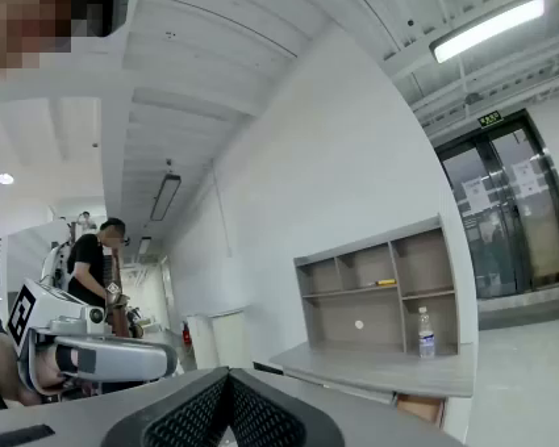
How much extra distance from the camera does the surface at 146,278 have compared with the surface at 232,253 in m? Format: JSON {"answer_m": 1.23}
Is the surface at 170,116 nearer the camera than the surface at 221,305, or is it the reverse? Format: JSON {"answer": "surface at 170,116"}
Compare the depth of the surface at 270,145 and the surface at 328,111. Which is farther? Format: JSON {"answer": "surface at 270,145"}
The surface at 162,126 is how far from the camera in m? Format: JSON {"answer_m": 1.71}
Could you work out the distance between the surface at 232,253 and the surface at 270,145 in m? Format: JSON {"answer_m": 1.13}
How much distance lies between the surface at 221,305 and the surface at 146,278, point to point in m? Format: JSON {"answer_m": 2.28}
